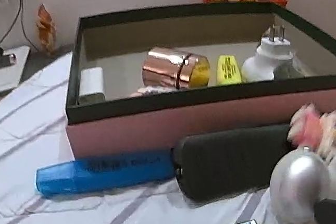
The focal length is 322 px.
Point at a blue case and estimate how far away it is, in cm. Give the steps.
Pixel: (104, 170)
Edges: (102, 156), (106, 190)
Size in pixels = √((106 - 102)² + (190 - 156)²) = 34 px
Actual size ≈ 2.5 cm
Distance = focal length · actual size / size in pixels = 322 · 2.5 / 34 = 23.7 cm
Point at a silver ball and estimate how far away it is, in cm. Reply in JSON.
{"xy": [298, 187], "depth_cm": 17.2}
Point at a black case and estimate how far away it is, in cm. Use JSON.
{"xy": [229, 161], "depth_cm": 21.2}
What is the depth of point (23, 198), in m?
0.231
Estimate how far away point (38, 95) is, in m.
0.352
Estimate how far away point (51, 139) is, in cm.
28.3
